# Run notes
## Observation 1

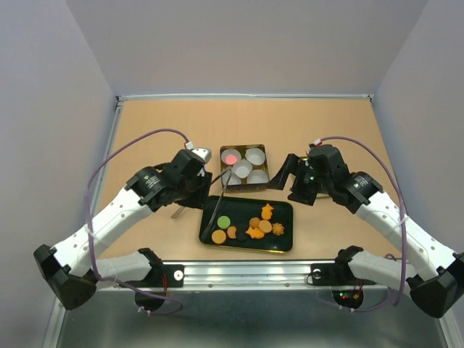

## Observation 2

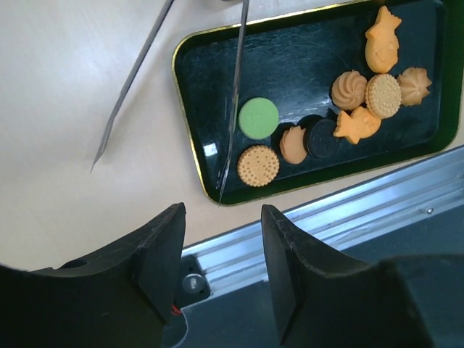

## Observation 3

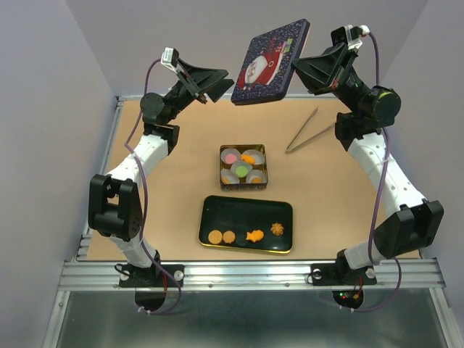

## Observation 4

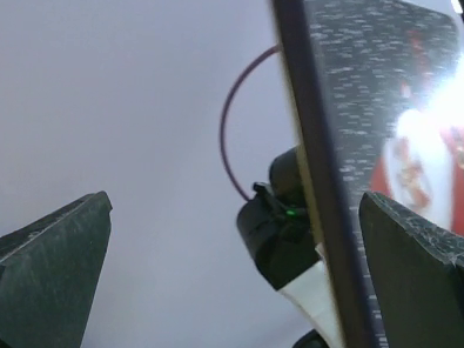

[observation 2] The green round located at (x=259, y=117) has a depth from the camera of 31 centimetres.
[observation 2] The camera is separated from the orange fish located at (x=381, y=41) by 29 centimetres.
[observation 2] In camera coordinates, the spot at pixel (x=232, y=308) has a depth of 40 centimetres.
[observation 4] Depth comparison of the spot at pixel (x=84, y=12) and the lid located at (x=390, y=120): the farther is the spot at pixel (x=84, y=12).
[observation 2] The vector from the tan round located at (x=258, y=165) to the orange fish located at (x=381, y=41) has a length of 18 centimetres.
